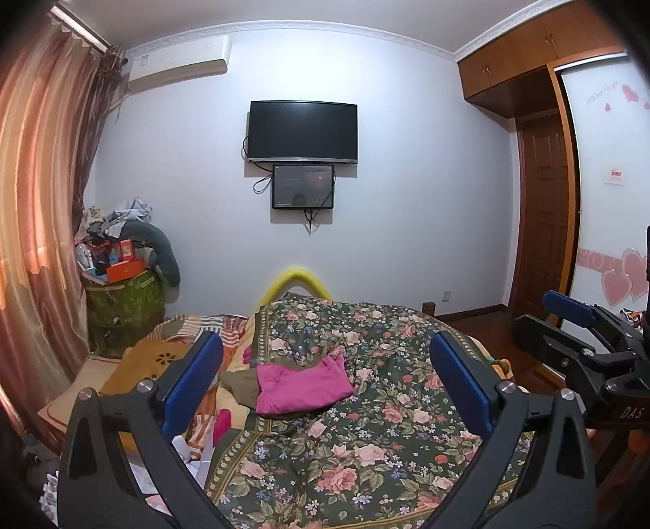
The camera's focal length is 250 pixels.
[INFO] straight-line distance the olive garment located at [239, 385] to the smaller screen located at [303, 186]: 4.1 feet.
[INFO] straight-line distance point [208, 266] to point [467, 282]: 7.2 feet.
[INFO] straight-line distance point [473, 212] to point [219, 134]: 7.0 feet.
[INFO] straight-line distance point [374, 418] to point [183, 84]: 7.2 feet.
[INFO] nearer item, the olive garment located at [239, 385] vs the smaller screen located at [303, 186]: The olive garment.
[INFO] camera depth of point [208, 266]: 5.3 feet.
